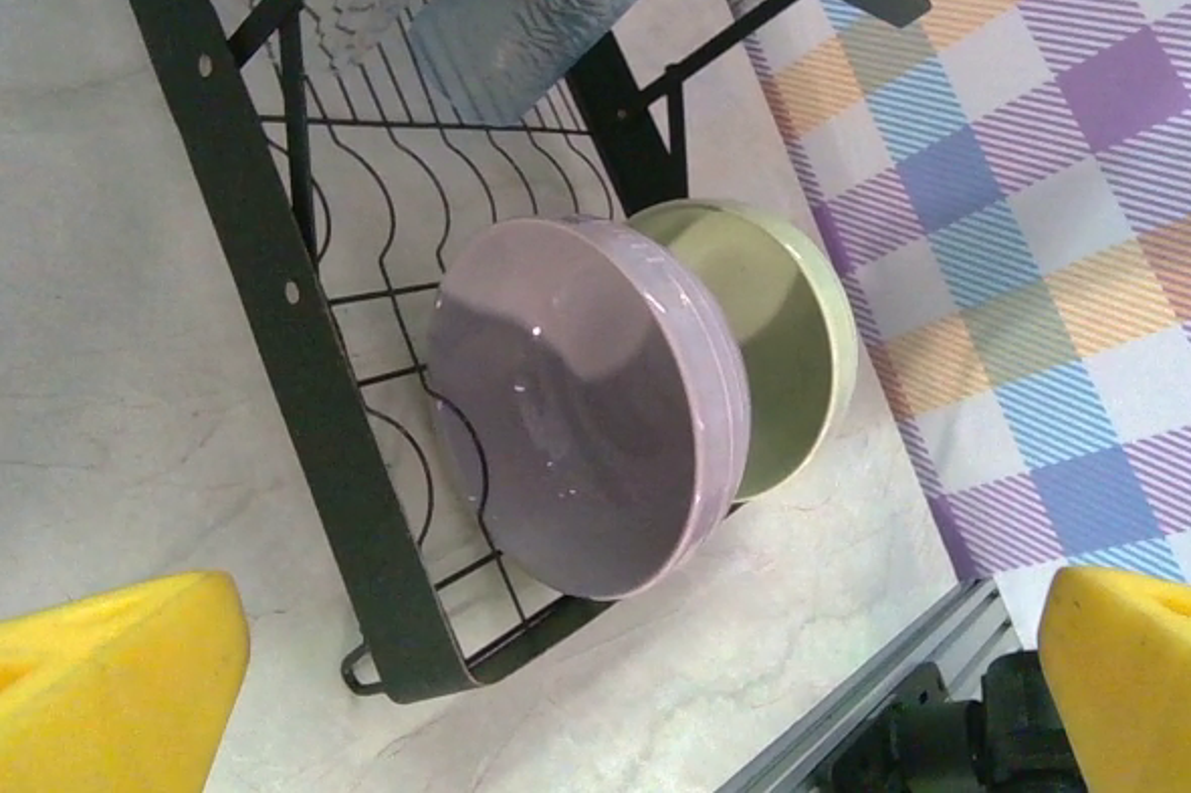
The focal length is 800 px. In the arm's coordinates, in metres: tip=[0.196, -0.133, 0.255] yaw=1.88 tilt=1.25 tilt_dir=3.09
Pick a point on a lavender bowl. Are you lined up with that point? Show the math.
Lavender bowl: pixel (586, 410)
Going straight down, the gripper lands at: (32, 783)
Gap right in the image ≈ 0.154 m
Gap up in the image ≈ 0.160 m
Image right, in the arm's axes = (cos(yaw), sin(yaw)) = (cos(1.88), sin(1.88)) = (-0.304, 0.953)
Image up, in the arm's axes = (-sin(yaw), cos(yaw)) = (-0.953, -0.304)
Move = gap right × image right + gap up × image up = 0.154 × (-0.304, 0.953) + 0.160 × (-0.953, -0.304) = (-0.199, 0.098) m
Target = tip + move = (0.196, -0.133) + (-0.199, 0.098) = (-0.003, -0.035) m
Length of the move = √((-0.199)² + 0.098²) = 0.222 m
Lined up (within 0.02 m)? 0.222 ≥ 0.02, so no
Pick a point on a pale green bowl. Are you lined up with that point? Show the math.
Pale green bowl: pixel (796, 329)
Going straight down, the gripper lands at: (32, 783)
Gap right in the image ≈ 0.201 m
Gap up in the image ≈ 0.187 m
Image right, in the arm's axes = (cos(yaw), sin(yaw)) = (cos(1.88), sin(1.88)) = (-0.304, 0.953)
Image up, in the arm's axes = (-sin(yaw), cos(yaw)) = (-0.953, -0.304)
Move = gap right × image right + gap up × image up = 0.201 × (-0.304, 0.953) + 0.187 × (-0.953, -0.304) = (-0.239, 0.135) m
Target = tip + move = (0.196, -0.133) + (-0.239, 0.135) = (-0.043, 0.002) m
Length of the move = √((-0.239)² + 0.135²) = 0.274 m
Lined up (within 0.02 m)? 0.274 ≥ 0.02, so no
